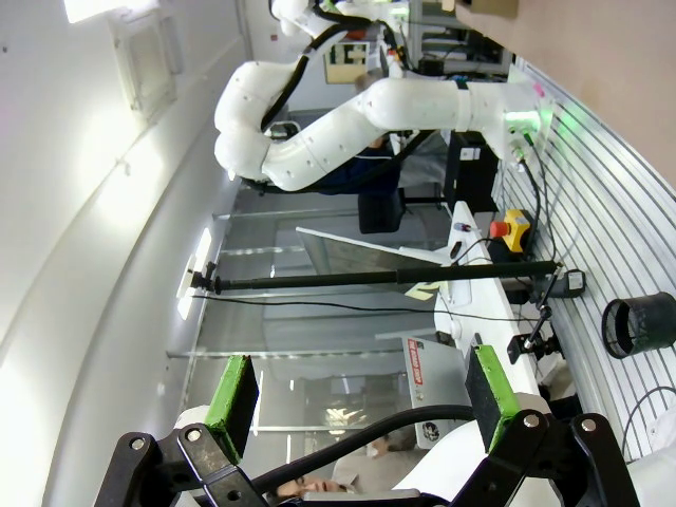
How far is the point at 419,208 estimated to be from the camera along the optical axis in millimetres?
3991

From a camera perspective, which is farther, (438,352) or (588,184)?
(438,352)

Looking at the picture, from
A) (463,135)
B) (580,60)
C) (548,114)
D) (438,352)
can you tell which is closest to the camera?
(580,60)

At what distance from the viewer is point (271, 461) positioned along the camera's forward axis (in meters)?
2.58

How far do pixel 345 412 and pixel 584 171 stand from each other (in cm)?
261.0

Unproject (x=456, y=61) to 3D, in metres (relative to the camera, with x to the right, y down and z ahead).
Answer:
(0.739, -1.252, 2.086)

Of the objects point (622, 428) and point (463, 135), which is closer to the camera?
point (622, 428)

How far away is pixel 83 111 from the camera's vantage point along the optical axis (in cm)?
175.5

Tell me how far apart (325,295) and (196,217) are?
142.0cm

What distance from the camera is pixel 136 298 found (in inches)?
92.95

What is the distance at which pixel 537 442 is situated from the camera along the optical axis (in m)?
0.08

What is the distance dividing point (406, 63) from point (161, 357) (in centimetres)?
264.1

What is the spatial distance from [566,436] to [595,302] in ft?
2.12

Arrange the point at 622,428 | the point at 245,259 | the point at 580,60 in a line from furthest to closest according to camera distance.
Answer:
1. the point at 245,259
2. the point at 622,428
3. the point at 580,60

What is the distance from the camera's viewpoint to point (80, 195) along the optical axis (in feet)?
5.87

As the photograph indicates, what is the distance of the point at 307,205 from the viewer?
13.925 feet

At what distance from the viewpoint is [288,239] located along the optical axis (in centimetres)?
396.8

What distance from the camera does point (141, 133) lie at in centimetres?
240.2

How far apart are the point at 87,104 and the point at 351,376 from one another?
2.71m

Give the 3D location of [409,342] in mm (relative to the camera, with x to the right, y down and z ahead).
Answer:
(209, 233, 1097)

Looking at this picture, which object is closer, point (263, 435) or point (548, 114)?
point (548, 114)

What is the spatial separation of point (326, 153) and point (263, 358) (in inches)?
101.20

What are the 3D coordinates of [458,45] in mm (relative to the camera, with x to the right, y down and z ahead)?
(812, -1457, 2204)
